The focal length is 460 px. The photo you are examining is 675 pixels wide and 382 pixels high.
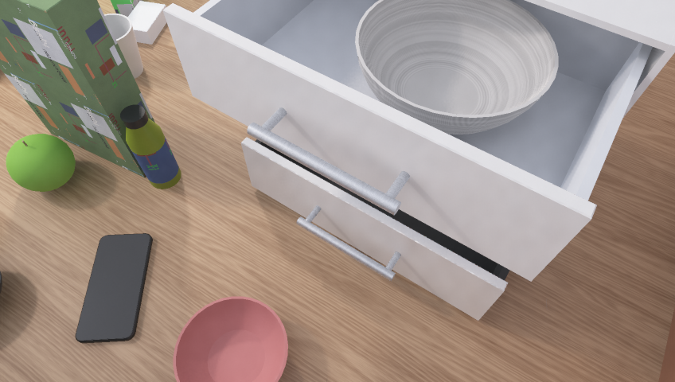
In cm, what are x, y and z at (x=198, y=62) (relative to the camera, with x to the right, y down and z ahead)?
(-12.4, -11.5, 40.8)

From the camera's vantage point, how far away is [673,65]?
837mm

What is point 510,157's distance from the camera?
42.4 cm

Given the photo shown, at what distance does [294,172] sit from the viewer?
561 mm

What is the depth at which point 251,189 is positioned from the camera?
0.675 meters

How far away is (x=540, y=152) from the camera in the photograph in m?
0.428

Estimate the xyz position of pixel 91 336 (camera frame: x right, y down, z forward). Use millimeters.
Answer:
(-294, 174, 546)

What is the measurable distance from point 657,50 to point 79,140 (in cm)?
73.1

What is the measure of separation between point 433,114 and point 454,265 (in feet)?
0.667

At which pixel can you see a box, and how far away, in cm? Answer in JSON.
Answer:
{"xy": [147, 21], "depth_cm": 83.9}

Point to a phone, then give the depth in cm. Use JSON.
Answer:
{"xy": [115, 289], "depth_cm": 57.9}

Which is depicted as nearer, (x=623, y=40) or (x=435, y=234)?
(x=623, y=40)

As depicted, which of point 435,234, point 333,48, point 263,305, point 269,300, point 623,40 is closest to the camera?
point 623,40

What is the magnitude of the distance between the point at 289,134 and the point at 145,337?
332 mm

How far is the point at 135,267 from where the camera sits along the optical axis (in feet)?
1.955

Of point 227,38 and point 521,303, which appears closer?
point 227,38

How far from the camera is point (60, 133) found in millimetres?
705

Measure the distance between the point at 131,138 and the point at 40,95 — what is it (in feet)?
0.512

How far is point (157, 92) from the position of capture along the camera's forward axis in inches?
30.72

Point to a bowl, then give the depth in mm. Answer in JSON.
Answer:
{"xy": [232, 343], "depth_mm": 548}
